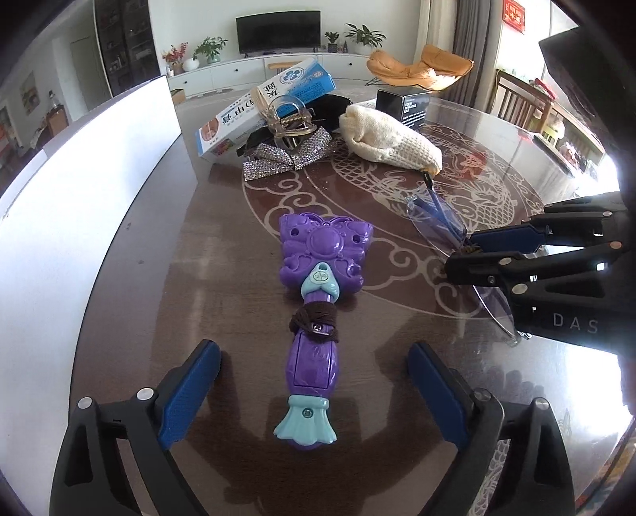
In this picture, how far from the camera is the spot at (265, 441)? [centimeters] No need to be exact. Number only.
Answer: 9
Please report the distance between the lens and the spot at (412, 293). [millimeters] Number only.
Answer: 132
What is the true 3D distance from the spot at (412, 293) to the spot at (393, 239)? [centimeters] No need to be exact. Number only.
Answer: 4
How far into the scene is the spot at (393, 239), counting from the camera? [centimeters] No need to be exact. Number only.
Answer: 15
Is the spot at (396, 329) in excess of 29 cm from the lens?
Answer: nope
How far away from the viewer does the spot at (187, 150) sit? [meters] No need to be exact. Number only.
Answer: 0.24
